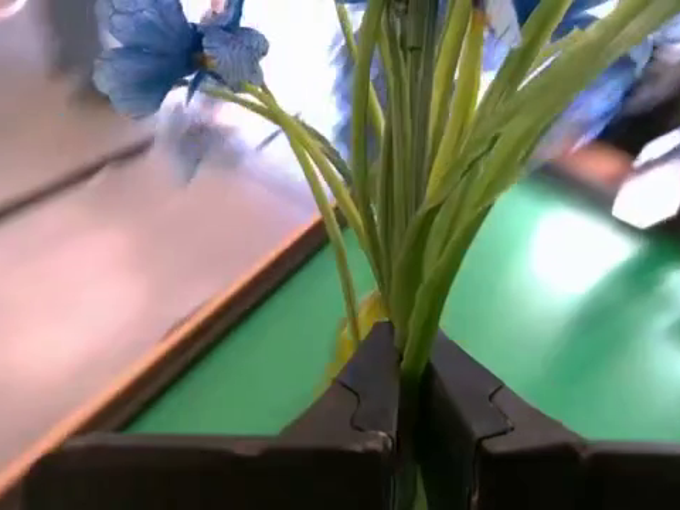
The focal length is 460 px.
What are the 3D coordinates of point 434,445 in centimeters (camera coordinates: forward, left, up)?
(7.5, -1.6, -3.2)

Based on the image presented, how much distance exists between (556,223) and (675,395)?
0.26 meters

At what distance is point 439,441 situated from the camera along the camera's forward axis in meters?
0.07

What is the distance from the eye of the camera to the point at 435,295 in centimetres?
8.7

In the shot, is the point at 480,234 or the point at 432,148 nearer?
the point at 432,148

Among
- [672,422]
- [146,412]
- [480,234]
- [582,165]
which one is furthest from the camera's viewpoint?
[582,165]

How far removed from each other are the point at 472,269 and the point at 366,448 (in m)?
0.51

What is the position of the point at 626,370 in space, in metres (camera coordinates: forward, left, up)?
(0.449, -0.292, -0.118)

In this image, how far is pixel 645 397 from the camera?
0.43 metres

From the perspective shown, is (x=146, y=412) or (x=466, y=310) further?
(x=466, y=310)

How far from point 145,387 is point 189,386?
0.03 metres

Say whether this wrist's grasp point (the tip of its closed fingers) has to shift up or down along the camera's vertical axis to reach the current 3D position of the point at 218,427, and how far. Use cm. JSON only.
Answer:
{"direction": "down", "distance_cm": 11.1}

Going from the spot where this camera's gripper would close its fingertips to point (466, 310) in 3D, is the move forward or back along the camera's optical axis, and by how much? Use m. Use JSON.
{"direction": "forward", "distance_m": 0.365}

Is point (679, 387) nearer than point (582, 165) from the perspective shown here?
Yes

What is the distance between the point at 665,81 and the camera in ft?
1.22

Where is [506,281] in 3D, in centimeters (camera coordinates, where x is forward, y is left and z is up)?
(51.5, -19.0, -3.0)

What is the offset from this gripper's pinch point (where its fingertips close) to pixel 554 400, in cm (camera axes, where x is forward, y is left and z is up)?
(30.2, -18.3, -11.4)

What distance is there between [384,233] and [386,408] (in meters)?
0.05

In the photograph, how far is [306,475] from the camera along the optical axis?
0.04 m

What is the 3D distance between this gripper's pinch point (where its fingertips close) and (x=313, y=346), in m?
0.32

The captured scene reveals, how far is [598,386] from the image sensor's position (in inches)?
16.89

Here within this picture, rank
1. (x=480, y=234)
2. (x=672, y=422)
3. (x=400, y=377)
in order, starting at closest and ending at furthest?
(x=400, y=377) < (x=672, y=422) < (x=480, y=234)

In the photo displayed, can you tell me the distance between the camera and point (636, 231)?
0.63 m

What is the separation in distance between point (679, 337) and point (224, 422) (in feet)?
1.62

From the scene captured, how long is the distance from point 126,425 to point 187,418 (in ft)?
0.14

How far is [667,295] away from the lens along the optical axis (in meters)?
0.54

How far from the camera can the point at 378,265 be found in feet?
0.36
